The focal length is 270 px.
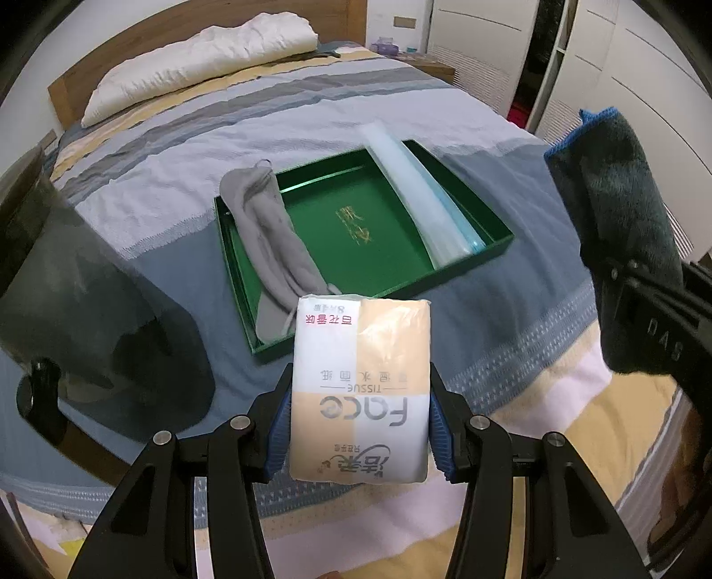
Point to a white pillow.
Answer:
(196,58)

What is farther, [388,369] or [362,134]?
[362,134]

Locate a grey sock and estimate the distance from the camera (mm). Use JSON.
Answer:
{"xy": [272, 232], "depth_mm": 257}

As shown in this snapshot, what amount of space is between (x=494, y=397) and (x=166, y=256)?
1.305 ft

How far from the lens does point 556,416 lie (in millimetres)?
210

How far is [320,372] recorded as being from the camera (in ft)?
0.295

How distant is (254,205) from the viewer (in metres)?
0.269

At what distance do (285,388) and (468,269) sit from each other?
0.242 m

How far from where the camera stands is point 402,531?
0.541ft

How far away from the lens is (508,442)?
63 mm

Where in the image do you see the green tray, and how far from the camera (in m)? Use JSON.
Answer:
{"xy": [499, 223], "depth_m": 0.286}

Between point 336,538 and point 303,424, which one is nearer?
point 303,424

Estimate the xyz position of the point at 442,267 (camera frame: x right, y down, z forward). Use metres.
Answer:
(0.079, -0.033, 0.246)

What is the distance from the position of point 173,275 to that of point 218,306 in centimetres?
8.4

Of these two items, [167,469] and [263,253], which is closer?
[167,469]

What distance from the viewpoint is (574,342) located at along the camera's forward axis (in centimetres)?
24.8

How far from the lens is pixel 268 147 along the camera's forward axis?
39.9 cm

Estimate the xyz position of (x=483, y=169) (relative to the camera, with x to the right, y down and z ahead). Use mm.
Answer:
(208, -220, 383)

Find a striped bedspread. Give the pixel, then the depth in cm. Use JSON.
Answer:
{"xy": [178, 147], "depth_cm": 42.8}

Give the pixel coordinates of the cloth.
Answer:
(623,196)

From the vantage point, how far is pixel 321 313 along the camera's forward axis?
95 mm

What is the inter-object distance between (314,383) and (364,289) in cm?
18.2

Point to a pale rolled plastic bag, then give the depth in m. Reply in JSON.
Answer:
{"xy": [418, 196], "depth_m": 0.274}
